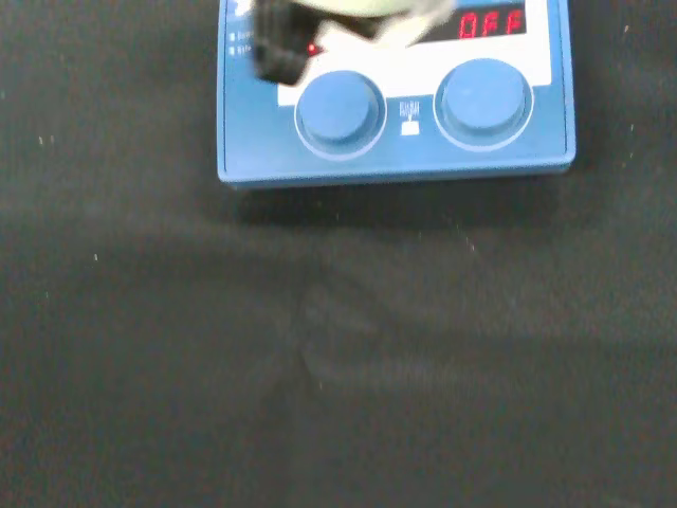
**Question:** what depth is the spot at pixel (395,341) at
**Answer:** Approximately 11in

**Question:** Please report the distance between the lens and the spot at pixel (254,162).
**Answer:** Approximately 12in

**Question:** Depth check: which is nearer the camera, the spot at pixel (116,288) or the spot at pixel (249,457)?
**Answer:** The spot at pixel (249,457)

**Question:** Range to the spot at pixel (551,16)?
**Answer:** Approximately 11in

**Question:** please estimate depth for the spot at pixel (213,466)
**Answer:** Approximately 10in

